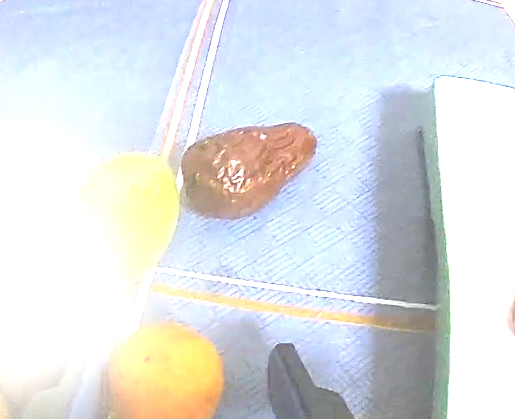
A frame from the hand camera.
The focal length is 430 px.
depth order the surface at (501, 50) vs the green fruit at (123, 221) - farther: surface at (501, 50)
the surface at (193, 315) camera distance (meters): 0.143
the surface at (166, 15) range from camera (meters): 0.240
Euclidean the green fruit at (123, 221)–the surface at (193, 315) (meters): 0.041
